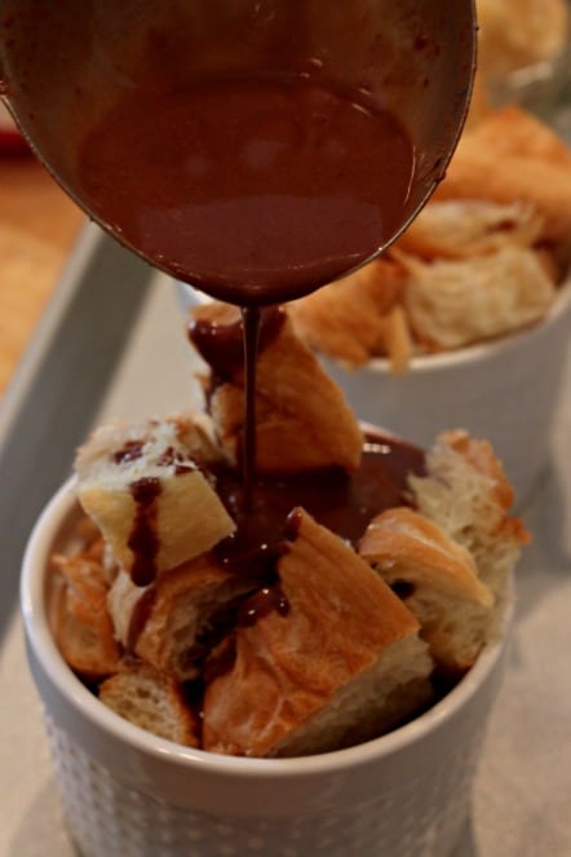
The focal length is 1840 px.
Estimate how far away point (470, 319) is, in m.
0.45
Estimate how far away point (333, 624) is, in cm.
33.5
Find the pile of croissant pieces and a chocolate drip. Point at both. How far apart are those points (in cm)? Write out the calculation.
Pile of croissant pieces: at (322, 579), depth ≈ 33.6 cm
Chocolate drip: at (145, 530), depth ≈ 33.8 cm
Offset across the image ≈ 3.4 cm
Depth offset = 33.8 - 33.6 = 0.2 cm
Straight-line distance = √(offset across the image² + depth offset²) = √(3.4² + 0.2²) = 3.4 cm
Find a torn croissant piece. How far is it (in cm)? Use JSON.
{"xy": [314, 657], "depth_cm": 33.4}
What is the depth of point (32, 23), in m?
0.32
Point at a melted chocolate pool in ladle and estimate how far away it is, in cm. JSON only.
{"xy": [248, 190], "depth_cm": 32.0}
